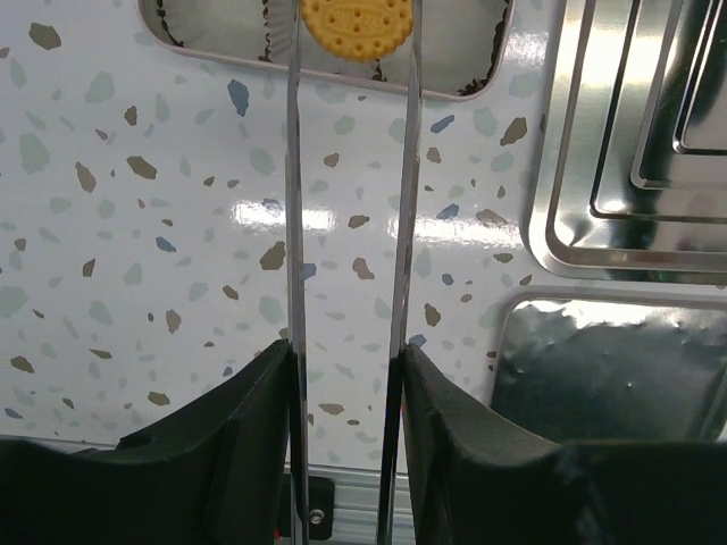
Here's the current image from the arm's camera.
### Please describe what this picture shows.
The picture shows a gripper above a speckled surface, with a round biscuit in a container at the top and shiny rectangular objects on the right.

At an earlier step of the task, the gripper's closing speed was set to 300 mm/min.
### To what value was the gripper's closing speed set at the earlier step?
300 mm/min

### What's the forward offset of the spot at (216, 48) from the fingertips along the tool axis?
about 18.7 centimetres

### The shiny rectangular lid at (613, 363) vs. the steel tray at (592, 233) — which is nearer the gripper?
the steel tray

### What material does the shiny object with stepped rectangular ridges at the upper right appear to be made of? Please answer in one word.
Metal

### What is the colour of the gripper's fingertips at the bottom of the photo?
The gripper's fingertips are black.

